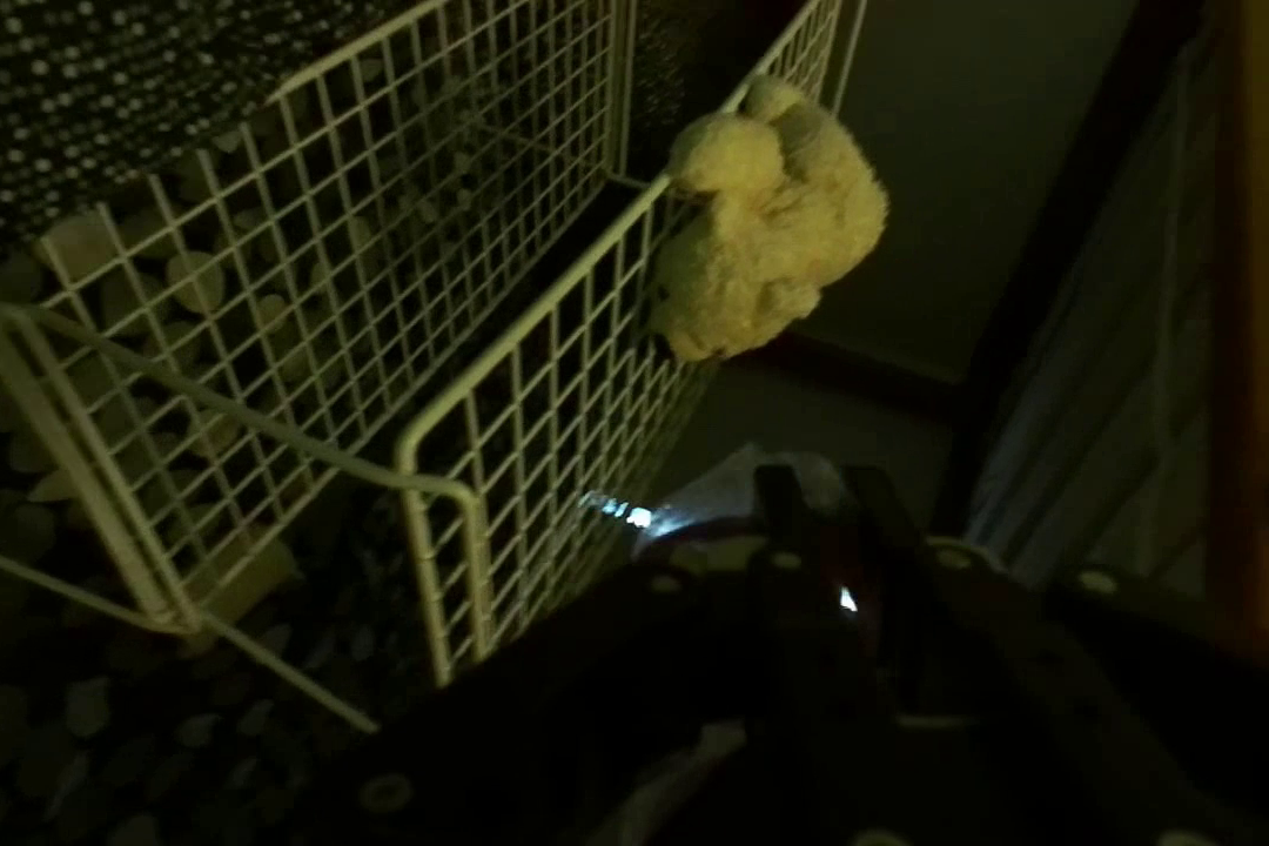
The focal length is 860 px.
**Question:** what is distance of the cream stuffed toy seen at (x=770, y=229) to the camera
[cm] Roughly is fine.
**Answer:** Roughly 41 cm

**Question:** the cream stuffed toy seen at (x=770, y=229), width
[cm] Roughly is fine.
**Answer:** Roughly 9 cm

